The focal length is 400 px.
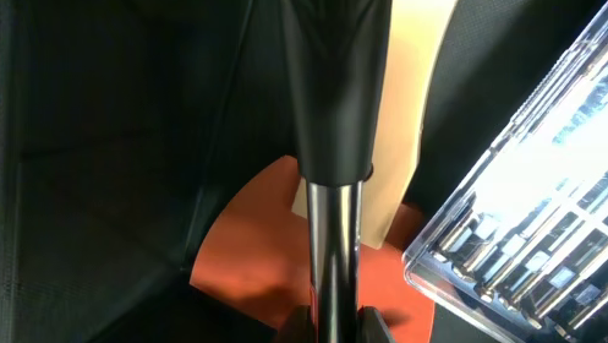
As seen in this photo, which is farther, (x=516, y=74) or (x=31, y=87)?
(x=516, y=74)

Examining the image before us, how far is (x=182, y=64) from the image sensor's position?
121 millimetres

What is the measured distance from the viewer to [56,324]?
11.9cm

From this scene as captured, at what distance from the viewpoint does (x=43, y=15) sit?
0.08 metres

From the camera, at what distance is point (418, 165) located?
0.14 m

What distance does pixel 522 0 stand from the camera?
0.366ft

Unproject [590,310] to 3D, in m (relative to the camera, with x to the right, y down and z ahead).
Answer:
(0.088, 0.043, 0.112)

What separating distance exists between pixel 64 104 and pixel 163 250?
0.08m

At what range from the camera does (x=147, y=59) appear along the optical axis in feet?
0.35

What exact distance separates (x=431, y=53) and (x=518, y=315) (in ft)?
0.28

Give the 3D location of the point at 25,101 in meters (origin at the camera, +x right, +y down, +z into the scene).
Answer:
(-0.056, -0.014, 0.085)

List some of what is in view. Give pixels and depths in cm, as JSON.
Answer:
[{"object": "black-handled screwdriver", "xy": [330, 77], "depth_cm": 6.3}]

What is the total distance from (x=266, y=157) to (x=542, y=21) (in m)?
0.10

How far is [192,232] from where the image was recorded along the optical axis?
0.17m

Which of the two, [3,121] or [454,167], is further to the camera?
[454,167]

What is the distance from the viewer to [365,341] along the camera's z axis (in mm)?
71

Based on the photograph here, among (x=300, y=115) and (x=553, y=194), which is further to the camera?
(x=553, y=194)

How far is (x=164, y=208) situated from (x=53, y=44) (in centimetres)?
7.1
